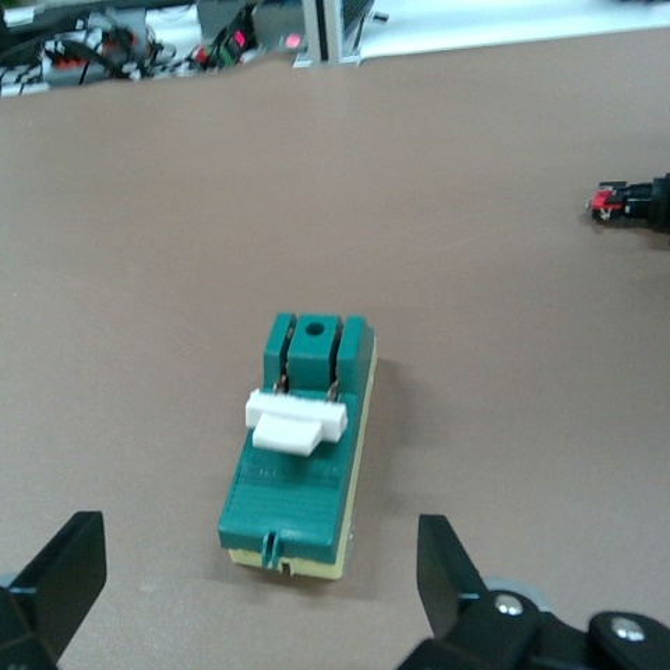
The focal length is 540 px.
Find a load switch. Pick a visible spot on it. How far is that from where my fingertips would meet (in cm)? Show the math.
Where the fingertips would meet: pixel (260, 545), depth ≈ 16.4 cm
Load switch: pixel (299, 444), depth ≈ 19.4 cm
Ahead = object depth - fingertip depth = 19.4 - 16.4 = 3.0 cm
Right of the fingertips ≈ 1.2 cm
Down from the fingertips ≈ -2.5 cm
Total distance = √(ahead² + right² + down²) = √(3.0² + 1.2² + (-2.5)²) = 4.1 cm
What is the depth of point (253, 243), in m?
0.38
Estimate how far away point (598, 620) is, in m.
0.10
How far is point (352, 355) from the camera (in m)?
0.22
